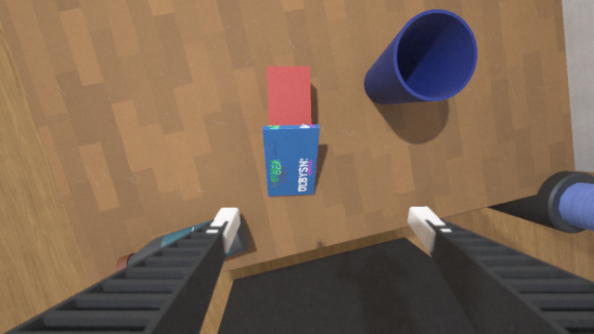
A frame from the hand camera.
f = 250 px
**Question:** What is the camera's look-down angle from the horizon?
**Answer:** About 82 degrees.

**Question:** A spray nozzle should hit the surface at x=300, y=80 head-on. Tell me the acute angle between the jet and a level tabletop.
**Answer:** About 90 degrees.

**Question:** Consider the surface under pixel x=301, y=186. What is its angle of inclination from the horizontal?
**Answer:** About 34 degrees.

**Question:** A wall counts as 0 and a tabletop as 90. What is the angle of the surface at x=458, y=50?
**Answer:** About 6 degrees.

